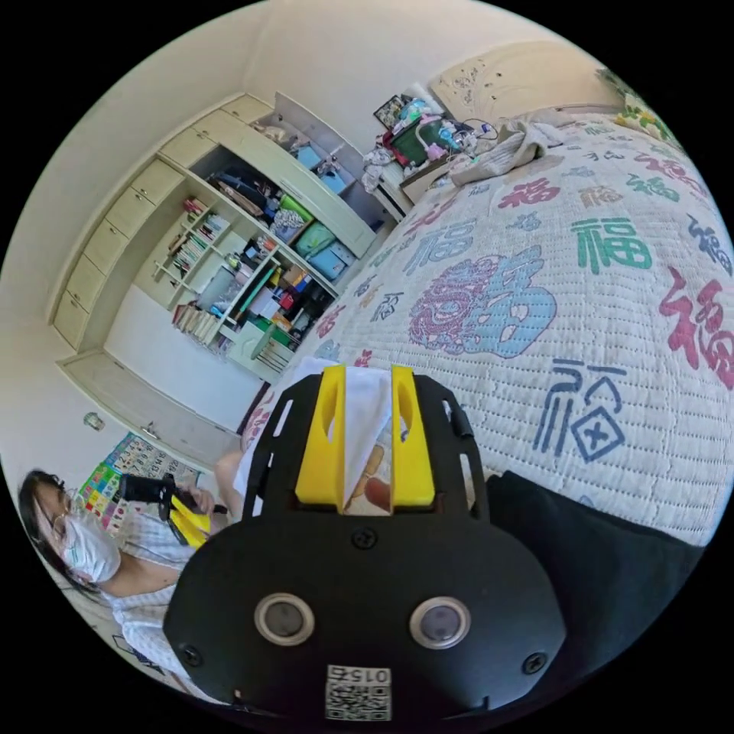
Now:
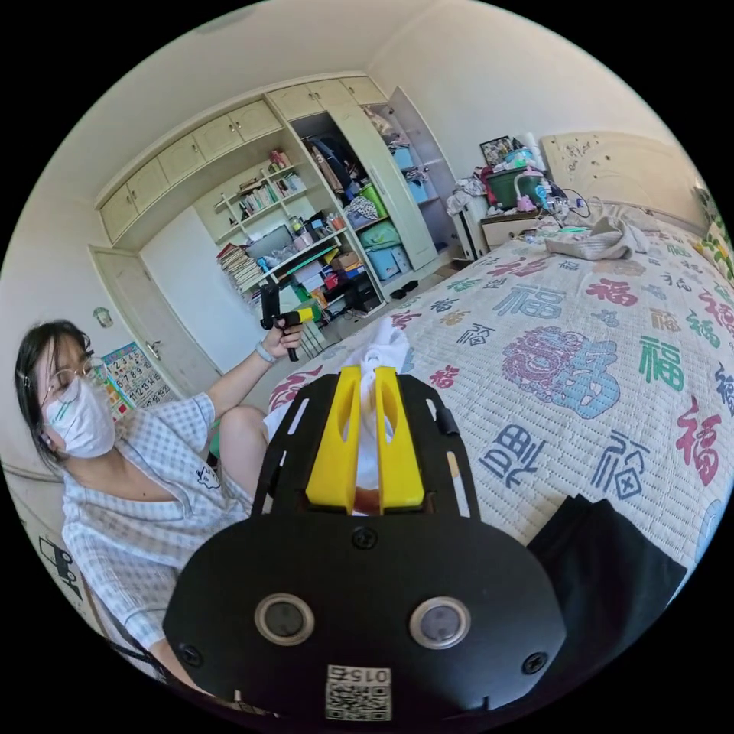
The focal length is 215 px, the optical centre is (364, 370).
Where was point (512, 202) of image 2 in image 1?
[423, 156]
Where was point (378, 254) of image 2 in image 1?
[319, 258]
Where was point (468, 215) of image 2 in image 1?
[386, 186]
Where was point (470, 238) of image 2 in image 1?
[397, 206]
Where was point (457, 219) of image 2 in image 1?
[378, 193]
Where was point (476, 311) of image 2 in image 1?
[388, 280]
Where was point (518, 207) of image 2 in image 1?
[430, 158]
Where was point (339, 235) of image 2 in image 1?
[275, 255]
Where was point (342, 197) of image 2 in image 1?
[264, 218]
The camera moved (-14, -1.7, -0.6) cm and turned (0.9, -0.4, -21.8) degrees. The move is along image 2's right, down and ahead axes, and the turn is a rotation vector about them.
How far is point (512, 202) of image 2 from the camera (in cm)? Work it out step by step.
Same point in image 1: (423, 156)
Lens distortion: too large to triangulate
Depth by eye ≈ 113.0 cm
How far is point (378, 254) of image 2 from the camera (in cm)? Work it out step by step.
Same point in image 1: (319, 258)
Lens distortion: too large to triangulate
Depth by eye ≈ 207.2 cm
